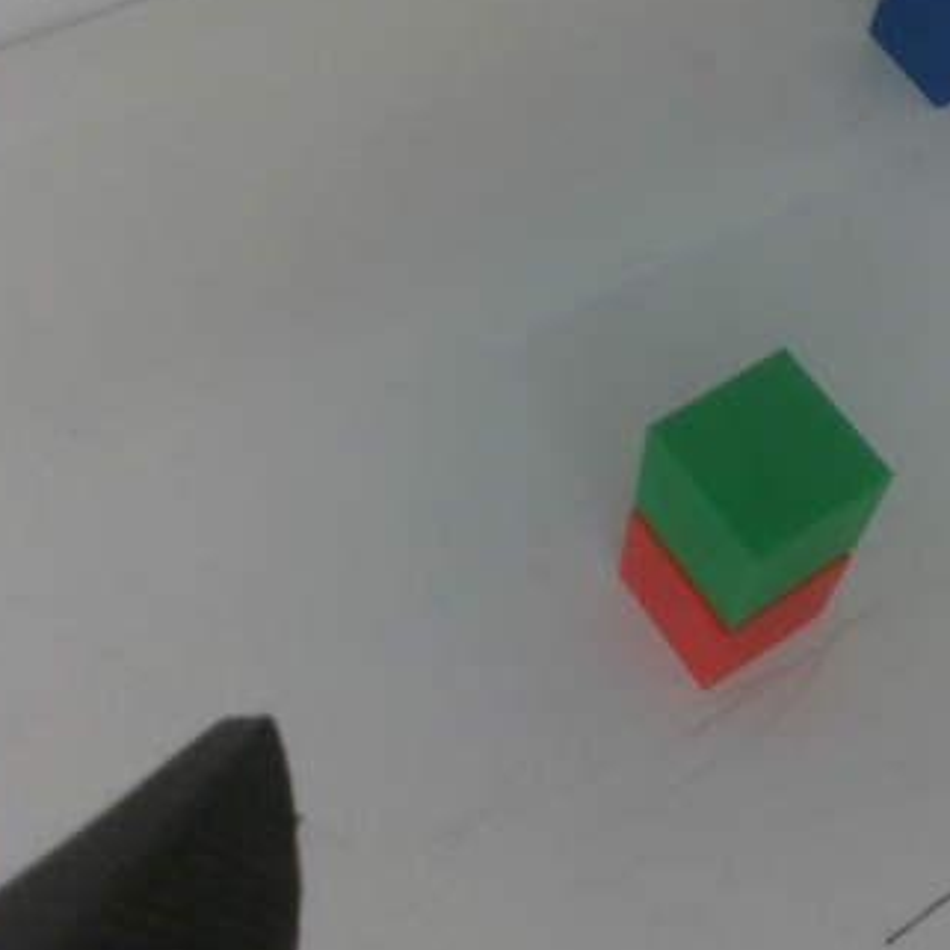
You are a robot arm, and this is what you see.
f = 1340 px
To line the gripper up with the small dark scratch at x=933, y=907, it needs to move 8 centimetres right.
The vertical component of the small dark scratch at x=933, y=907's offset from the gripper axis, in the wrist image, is 20 centimetres down.
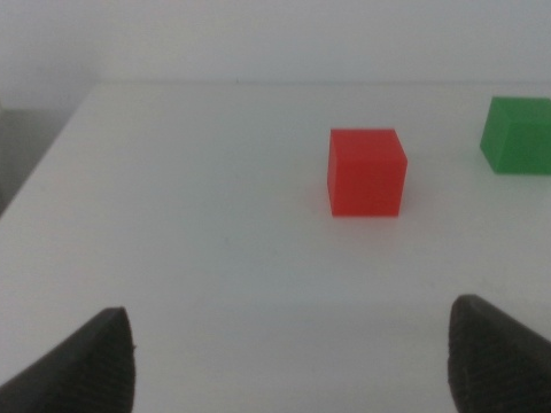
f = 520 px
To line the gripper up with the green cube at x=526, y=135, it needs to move 20 centimetres right.
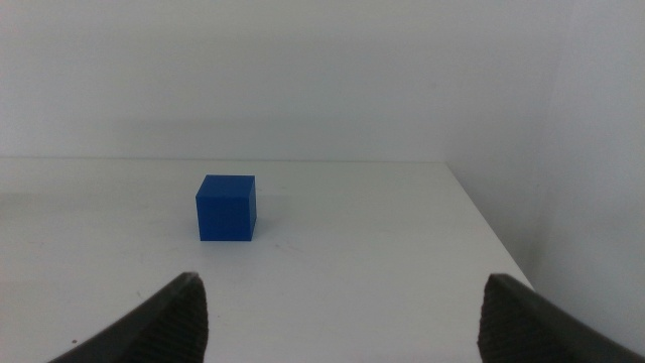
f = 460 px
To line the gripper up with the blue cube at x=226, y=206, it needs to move 10 centimetres left.
